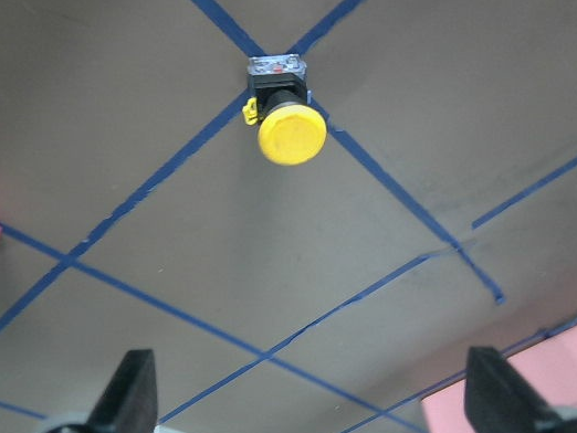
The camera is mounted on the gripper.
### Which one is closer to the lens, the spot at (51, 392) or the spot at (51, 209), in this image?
the spot at (51, 209)

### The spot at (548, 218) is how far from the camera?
~48.1 centimeters

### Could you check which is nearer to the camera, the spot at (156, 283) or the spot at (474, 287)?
the spot at (156, 283)

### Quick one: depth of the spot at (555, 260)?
~52.6 centimeters

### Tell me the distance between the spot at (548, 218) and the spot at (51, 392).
~53.8 centimeters

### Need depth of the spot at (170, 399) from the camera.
~59.9 centimeters

